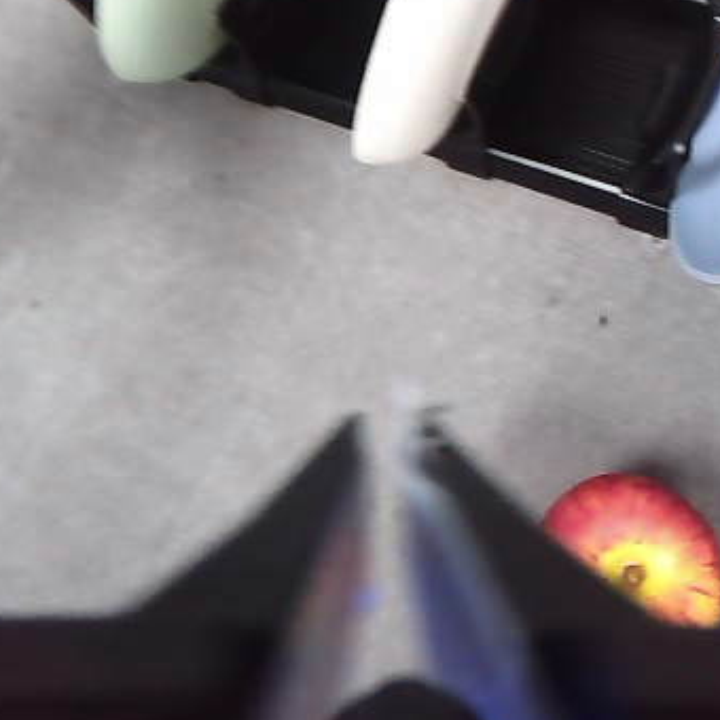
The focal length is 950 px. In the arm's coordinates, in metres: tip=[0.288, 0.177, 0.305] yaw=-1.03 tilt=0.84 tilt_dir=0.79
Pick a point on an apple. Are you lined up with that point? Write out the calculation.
Apple: at (636, 547)
Where the gripper would land if lowered vertically: (574, 609)
Gap right in the picture ≈ 0.028 m
Gap up in the picture ≈ 0.015 m
Picture right, in the arm's axes = (cos(yaw), sin(yaw)) = (cos(-1.03), sin(-1.03)) = (0.515, -0.857)
Picture up, in the arm's axes = (-sin(yaw), cos(yaw)) = (0.857, 0.515)
Move = gap right · picture right + gap up · picture up = 0.028 · (0.515, -0.857) + 0.015 · (0.857, 0.515) = (0.027, -0.016) m
New position = tip + move = (0.288, 0.177) + (0.027, -0.016) = (0.315, 0.161) m
Distance to move = √(0.027² + (-0.016)²) = 0.031 m
Lined up (within 0.02 m)? 0.031 ≥ 0.02, so no
